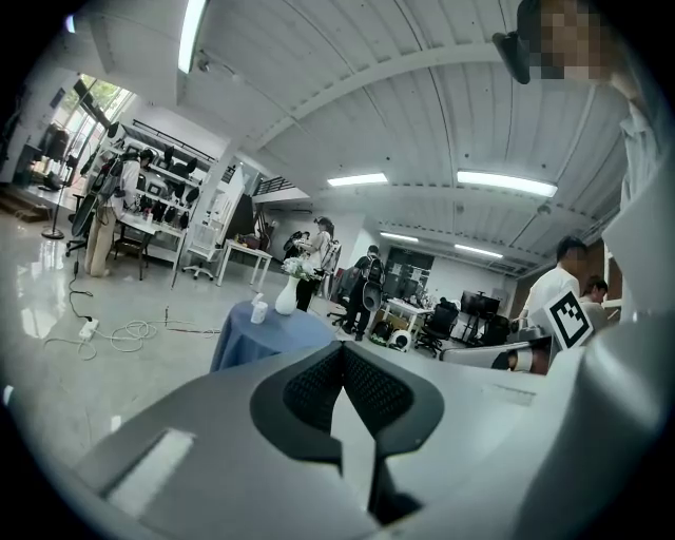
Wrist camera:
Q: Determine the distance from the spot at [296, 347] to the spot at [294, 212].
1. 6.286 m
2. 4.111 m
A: 1
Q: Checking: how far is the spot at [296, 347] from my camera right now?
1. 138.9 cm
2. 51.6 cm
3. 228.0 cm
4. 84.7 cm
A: 2
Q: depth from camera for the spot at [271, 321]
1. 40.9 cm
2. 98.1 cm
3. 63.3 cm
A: 3
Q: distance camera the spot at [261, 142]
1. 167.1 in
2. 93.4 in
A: 2
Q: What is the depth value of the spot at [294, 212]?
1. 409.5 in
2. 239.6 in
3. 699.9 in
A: 2
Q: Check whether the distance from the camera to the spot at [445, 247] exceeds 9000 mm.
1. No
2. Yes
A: 1
